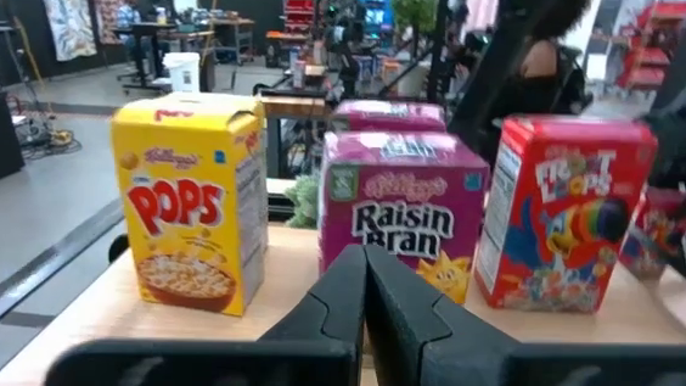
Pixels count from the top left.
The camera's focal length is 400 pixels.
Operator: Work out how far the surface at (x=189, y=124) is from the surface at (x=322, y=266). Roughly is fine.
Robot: About 10 cm.
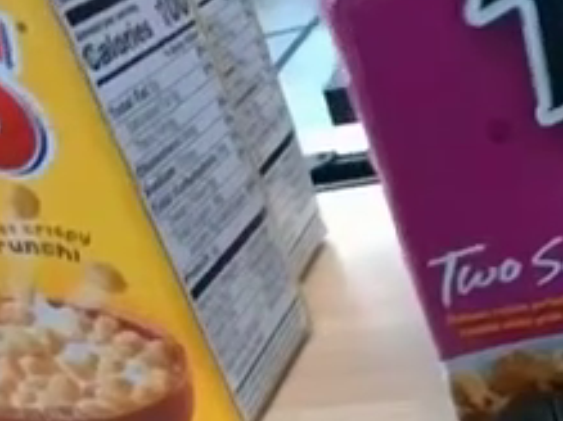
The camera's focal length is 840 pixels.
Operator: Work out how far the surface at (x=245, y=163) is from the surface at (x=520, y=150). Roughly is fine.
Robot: About 10 cm.
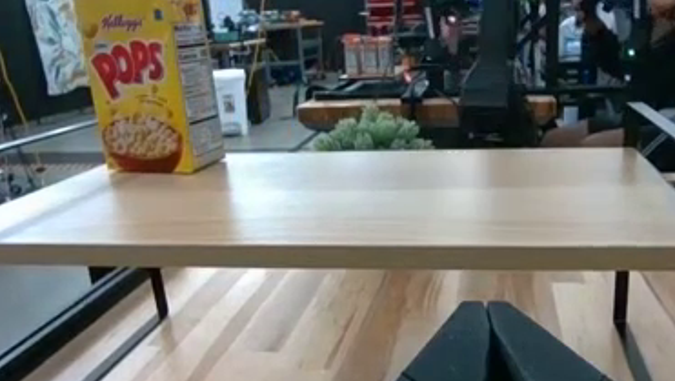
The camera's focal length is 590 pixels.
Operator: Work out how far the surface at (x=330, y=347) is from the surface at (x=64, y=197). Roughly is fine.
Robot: About 22 cm.
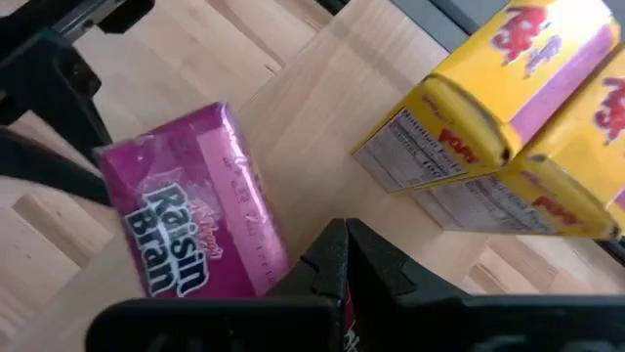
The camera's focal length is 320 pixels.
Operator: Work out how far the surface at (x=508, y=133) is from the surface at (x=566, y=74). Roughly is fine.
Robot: About 3 cm.
